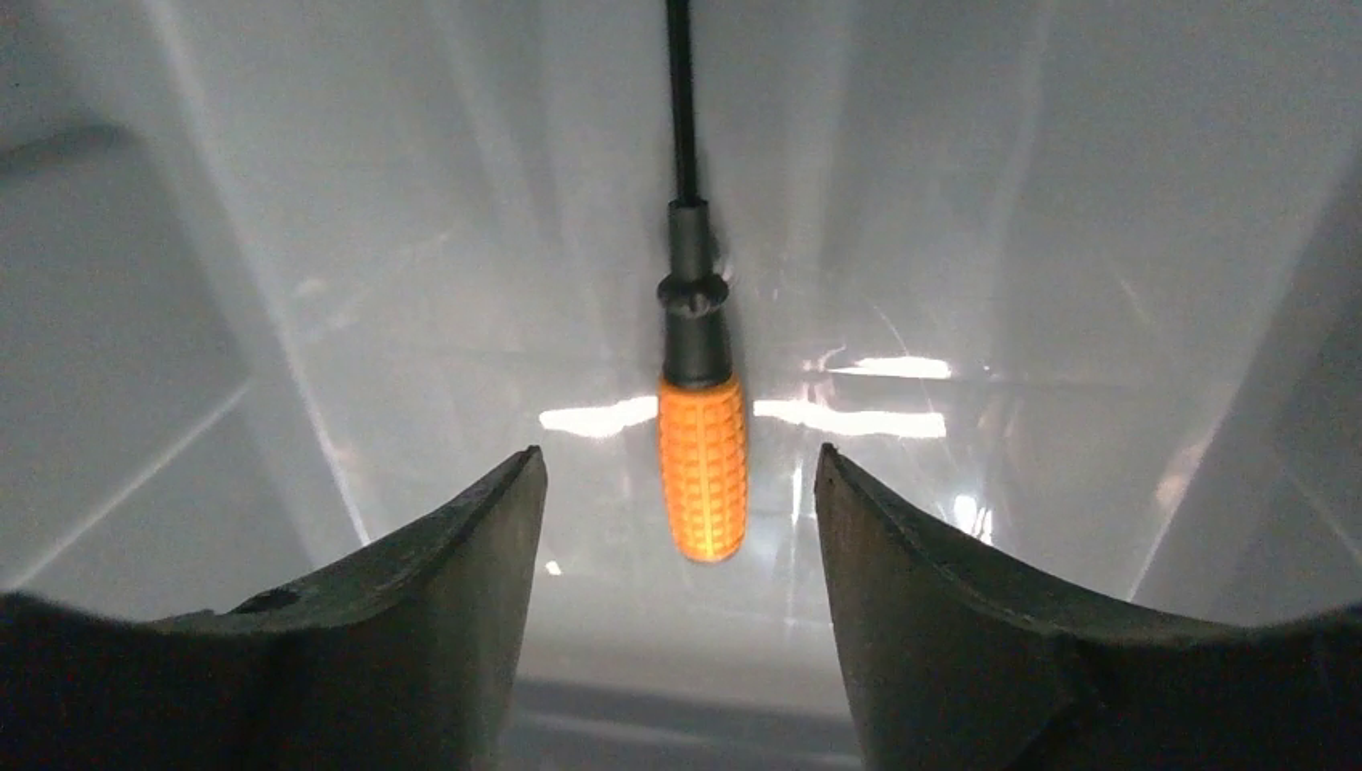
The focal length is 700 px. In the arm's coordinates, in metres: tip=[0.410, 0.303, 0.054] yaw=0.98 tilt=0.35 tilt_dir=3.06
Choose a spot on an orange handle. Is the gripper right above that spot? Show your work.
Orange handle: pixel (702, 434)
Where the gripper would land: (691, 420)
Gap right in the image ≈ 0.003 m
Gap up in the image ≈ -0.004 m
Image right, in the arm's axes = (cos(yaw), sin(yaw)) = (cos(0.98), sin(0.98)) = (0.557, 0.830)
Image up, in the arm's axes = (-sin(yaw), cos(yaw)) = (-0.830, 0.557)
Move = gap right × image right + gap up × image up = 0.003 × (0.557, 0.830) + (-0.004) × (-0.830, 0.557) = (0.005, 0.000) m
Goal = tip + move = (0.410, 0.303) + (0.005, 0.000) = (0.415, 0.303) m
Length of the move = √(0.005² + 0.000²) = 0.005 m
Lined up (within 0.02 m)? 0.005 < 0.02, so yes
